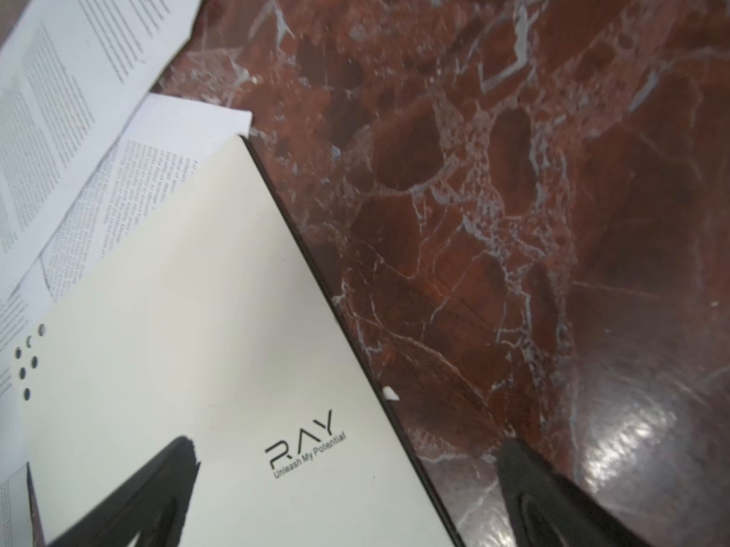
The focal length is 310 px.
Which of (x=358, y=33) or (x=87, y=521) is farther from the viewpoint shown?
(x=358, y=33)

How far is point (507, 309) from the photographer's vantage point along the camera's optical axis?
123mm

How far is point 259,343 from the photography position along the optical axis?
0.160m

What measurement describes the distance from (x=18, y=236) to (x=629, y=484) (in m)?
0.426

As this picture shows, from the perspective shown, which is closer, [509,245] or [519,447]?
[519,447]

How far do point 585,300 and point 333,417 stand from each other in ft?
0.360

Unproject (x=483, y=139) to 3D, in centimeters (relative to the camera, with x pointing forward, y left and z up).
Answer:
(13.0, -4.8, 5.1)

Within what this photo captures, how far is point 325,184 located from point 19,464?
1.079 feet

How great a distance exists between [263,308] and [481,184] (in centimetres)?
11.7

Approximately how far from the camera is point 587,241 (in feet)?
0.381

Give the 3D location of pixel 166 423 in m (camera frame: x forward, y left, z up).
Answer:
(0.173, 0.117, -0.082)

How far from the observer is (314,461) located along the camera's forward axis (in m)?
0.145

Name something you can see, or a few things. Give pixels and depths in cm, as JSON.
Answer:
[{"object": "folder", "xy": [200, 379], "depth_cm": 17.0}]

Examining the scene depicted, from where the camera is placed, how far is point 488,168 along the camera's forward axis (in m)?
0.128

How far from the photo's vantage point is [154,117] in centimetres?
19.9

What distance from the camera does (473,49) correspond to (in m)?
0.134

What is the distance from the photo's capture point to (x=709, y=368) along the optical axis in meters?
0.103

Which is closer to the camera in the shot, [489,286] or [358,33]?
[489,286]
